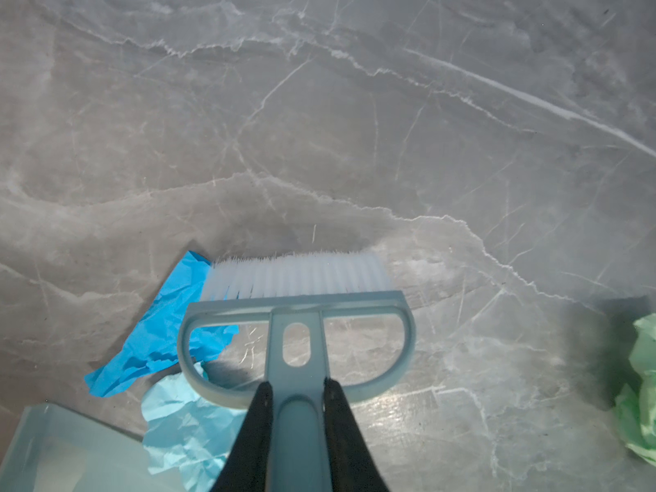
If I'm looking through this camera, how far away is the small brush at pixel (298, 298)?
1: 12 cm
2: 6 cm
1: 12 cm

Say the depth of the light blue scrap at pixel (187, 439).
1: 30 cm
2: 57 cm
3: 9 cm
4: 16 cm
4: 16 cm

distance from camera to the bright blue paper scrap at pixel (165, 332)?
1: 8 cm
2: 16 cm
2: 16 cm

